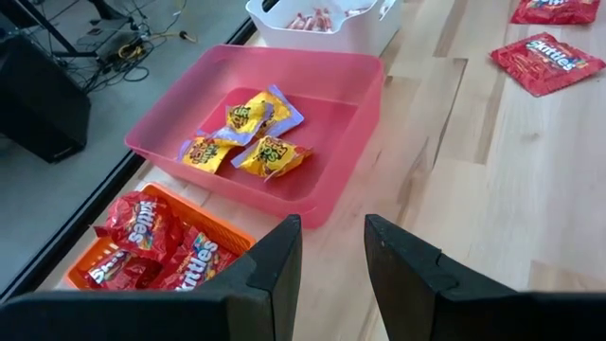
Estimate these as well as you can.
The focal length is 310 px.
Seen from the wrist camera, the yellow plastic candy packet located at x=272, y=156 is offset from the fingertips by 4.6 cm left.
As far as I can tell, the orange basket located at x=232, y=238 is 25.6 cm from the camera.
You point straight at the orange basket located at x=232, y=238 after moving 7.2 cm left and 8.3 cm down.
To point right at the red candy packet located at x=144, y=230, I need to shift 15.0 cm left and 8.1 cm down.
The Euclidean distance from the gripper fingertips to the pink basket located at x=329, y=81 is 29.1 cm.
The forward distance from the fingertips along the gripper's axis to the red candy packet located at x=144, y=230 is 13.3 cm.
The yellow plastic candy packet located at x=272, y=156 lies ahead of the gripper tips, along the gripper axis, by 20.9 cm.
